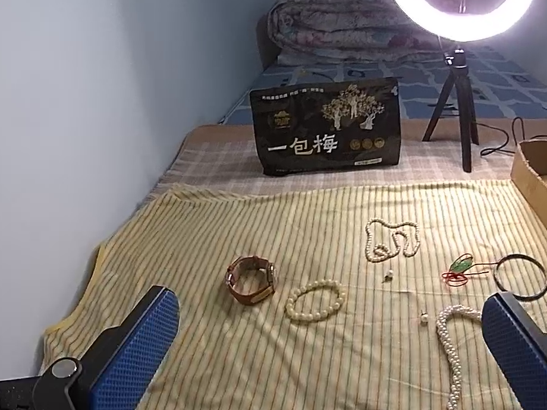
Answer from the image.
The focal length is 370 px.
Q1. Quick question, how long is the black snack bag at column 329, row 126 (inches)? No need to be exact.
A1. 9 inches

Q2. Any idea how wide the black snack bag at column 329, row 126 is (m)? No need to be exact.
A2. 0.14 metres

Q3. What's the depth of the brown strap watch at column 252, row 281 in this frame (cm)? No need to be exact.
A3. 41 centimetres

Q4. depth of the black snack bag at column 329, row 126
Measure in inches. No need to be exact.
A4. 23 inches

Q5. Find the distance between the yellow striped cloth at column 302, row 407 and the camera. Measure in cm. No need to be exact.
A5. 28 centimetres

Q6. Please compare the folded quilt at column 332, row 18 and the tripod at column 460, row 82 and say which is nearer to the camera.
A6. The tripod

